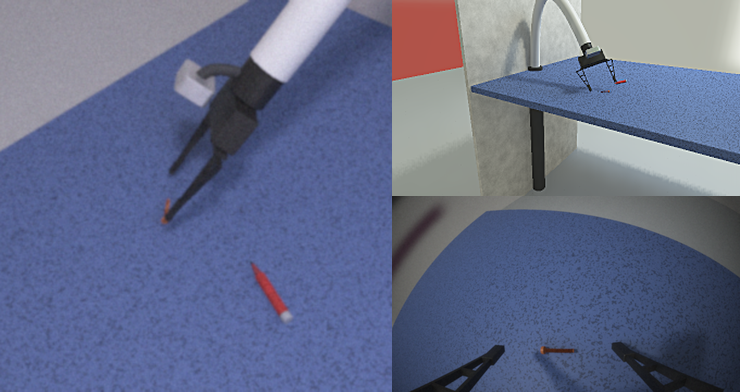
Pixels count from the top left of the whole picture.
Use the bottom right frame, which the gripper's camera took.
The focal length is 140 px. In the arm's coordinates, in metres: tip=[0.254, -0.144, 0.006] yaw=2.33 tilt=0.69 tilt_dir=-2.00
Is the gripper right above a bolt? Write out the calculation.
Bolt: pixel (555, 350)
Going straight down, the gripper lands at: (565, 354)
Offset right in the image ~ -0.010 m
Offset up in the image ~ 0.004 m
Image right, in the arm's axes = (cos(yaw), sin(yaw)) = (cos(2.33), sin(2.33)) = (-0.688, 0.725)
Image up, in the arm's axes = (-sin(yaw), cos(yaw)) = (-0.725, -0.688)
Move = offset right * image right + offset up * image up = -0.010 * (-0.688, 0.725) + 0.004 * (-0.725, -0.688) = (0.004, -0.010) m
New position = tip + move = (0.254, -0.144) + (0.004, -0.010) = (0.258, -0.154) m
Distance to move = sqrt(0.004**2 + (-0.010)**2) = 0.011 m
Lined up (within 0.02 m)? 0.011 < 0.02, so yes
